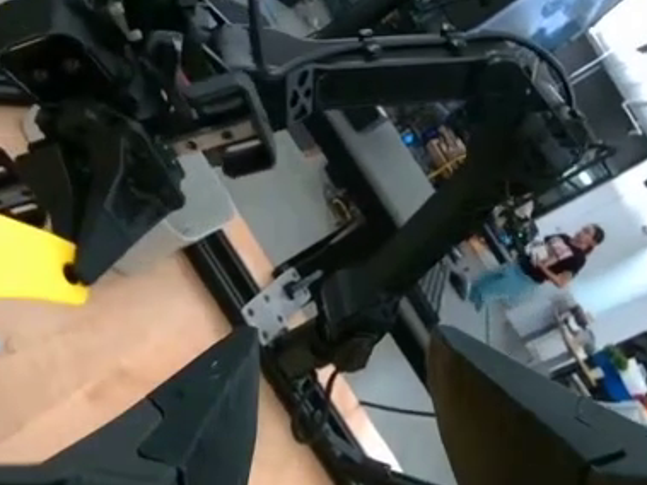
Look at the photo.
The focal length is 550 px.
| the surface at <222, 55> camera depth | 34 cm |
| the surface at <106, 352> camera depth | 44 cm |
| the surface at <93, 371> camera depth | 42 cm |
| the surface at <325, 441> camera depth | 62 cm |
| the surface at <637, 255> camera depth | 495 cm |
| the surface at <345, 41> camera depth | 40 cm |
